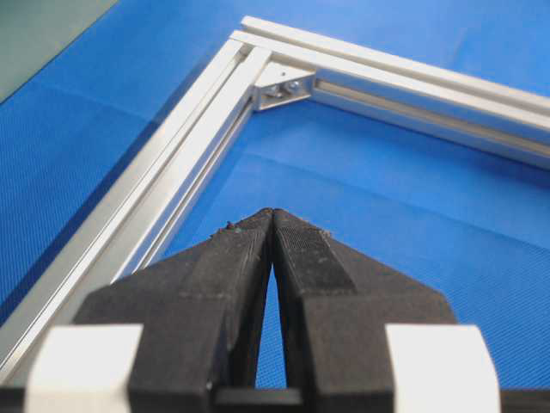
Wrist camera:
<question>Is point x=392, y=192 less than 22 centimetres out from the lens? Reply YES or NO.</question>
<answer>NO.</answer>
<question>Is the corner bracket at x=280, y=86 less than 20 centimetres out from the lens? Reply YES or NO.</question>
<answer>NO.</answer>
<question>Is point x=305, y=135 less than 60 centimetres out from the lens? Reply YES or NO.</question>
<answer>YES.</answer>
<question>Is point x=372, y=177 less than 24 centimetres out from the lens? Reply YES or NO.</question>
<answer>NO.</answer>
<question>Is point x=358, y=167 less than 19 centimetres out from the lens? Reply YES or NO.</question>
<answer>NO.</answer>
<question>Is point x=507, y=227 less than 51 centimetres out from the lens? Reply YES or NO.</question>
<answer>YES.</answer>
